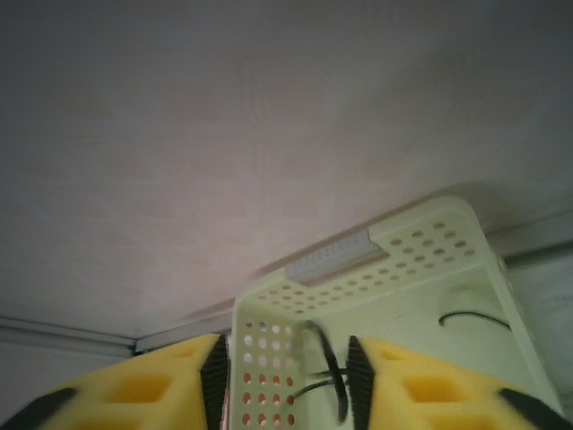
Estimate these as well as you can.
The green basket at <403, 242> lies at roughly 23.2 cm from the camera.
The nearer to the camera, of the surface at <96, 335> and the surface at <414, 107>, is the surface at <414, 107>.
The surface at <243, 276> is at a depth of 34.6 cm.
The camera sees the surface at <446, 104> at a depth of 15.6 cm.
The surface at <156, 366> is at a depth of 7.3 cm.
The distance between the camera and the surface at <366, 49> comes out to 13.1 cm.
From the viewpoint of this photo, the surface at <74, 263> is 31.5 cm away.
